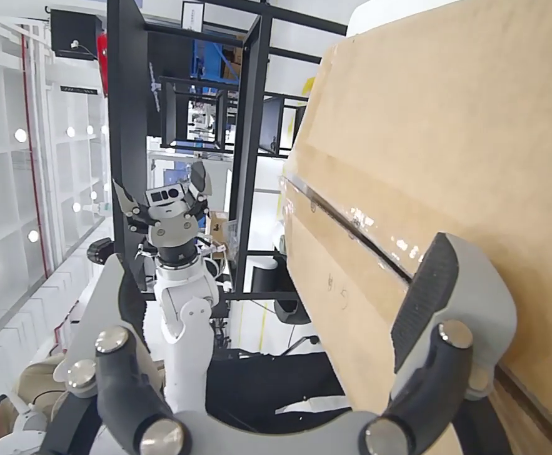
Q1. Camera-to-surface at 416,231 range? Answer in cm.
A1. Approximately 12.0 centimeters.

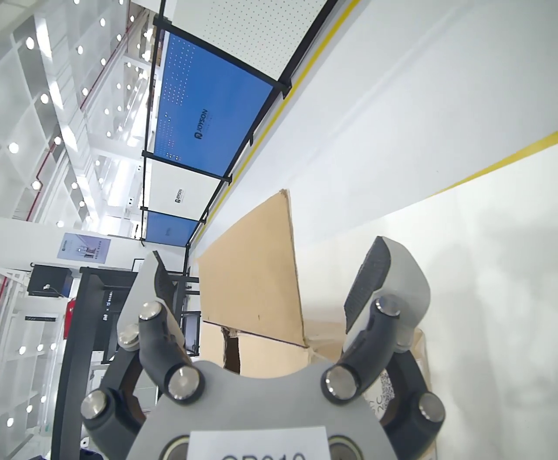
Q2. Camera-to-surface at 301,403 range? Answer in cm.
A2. Approximately 5.7 centimeters.

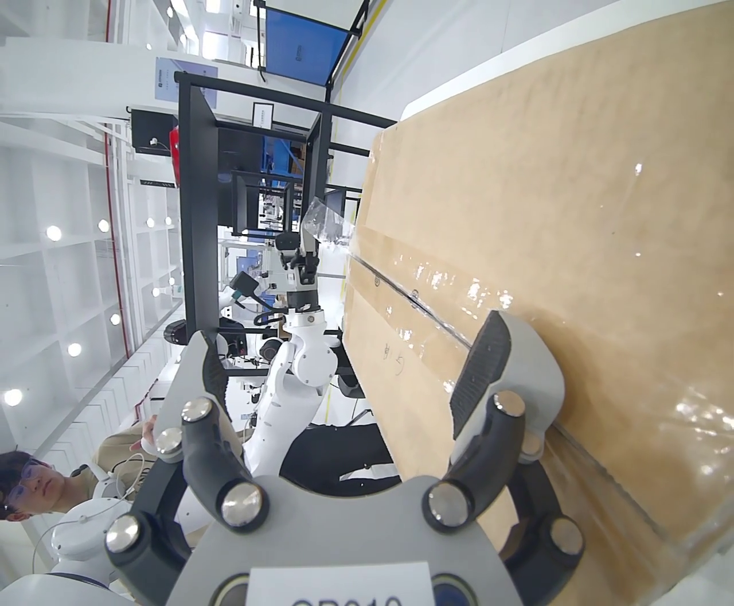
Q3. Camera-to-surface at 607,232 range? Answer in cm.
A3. Approximately 8.5 centimeters.

